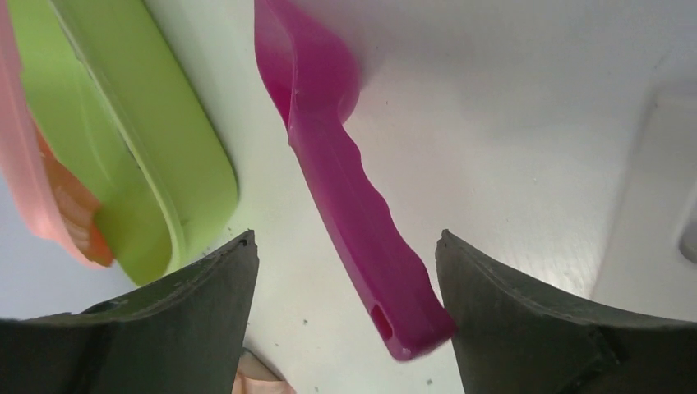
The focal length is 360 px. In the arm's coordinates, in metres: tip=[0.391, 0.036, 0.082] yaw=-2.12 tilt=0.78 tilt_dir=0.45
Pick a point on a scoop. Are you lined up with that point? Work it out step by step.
Scoop: at (306, 61)
Going straight down, the gripper lands at: (430, 180)
Error right in the picture: about -0.053 m
Error up in the picture: about 0.063 m
Picture right, in the arm's axes = (cos(yaw), sin(yaw)) = (cos(-2.12), sin(-2.12)) = (-0.522, -0.853)
Picture up, in the arm's axes = (-sin(yaw), cos(yaw)) = (0.853, -0.522)
Move = error right * picture right + error up * picture up = -0.053 * (-0.522, -0.853) + 0.063 * (0.853, -0.522) = (0.081, 0.012) m
Target = tip + move = (0.391, 0.036) + (0.081, 0.012) = (0.472, 0.048) m
Length of the move = sqrt(0.081^2 + 0.012^2) = 0.082 m
Lined up (within 0.02 m)? 0.082 >= 0.02, so no
